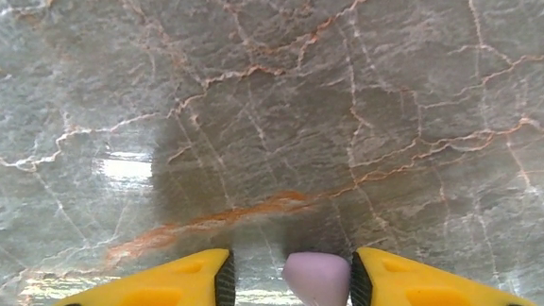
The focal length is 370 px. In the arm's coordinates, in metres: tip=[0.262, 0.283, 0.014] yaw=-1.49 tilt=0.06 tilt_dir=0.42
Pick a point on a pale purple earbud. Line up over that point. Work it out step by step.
Pale purple earbud: at (317, 279)
Going straight down, the gripper lands at: (294, 264)
Gap right in the image ≈ 0.006 m
Gap up in the image ≈ 0.002 m
Image right, in the arm's axes = (cos(yaw), sin(yaw)) = (cos(-1.49), sin(-1.49)) = (0.081, -0.997)
Image up, in the arm's axes = (-sin(yaw), cos(yaw)) = (0.997, 0.081)
Move = gap right · image right + gap up · image up = 0.006 · (0.081, -0.997) + 0.002 · (0.997, 0.081) = (0.002, -0.006) m
Target = tip + move = (0.262, 0.283) + (0.002, -0.006) = (0.264, 0.277) m
Length of the move = √(0.002² + (-0.006)²) = 0.006 m
Already lined up (within 0.02 m)? 0.006 < 0.02, so yes
